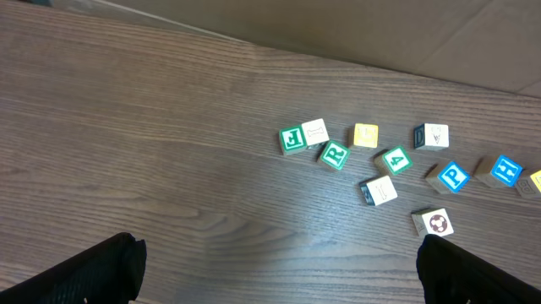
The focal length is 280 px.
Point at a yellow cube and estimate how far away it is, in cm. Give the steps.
Pixel: (363, 138)
Opposite edges: (351, 135), (377, 135)
Apparent size = 377 − 351 = 26 px
Real size ≈ 3.4 cm
Depth = focal length × real size ÷ apparent size = 280 × 3.4 ÷ 26 = 36.6 cm
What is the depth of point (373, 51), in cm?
37.9
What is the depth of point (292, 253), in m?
0.36
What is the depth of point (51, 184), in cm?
37.8
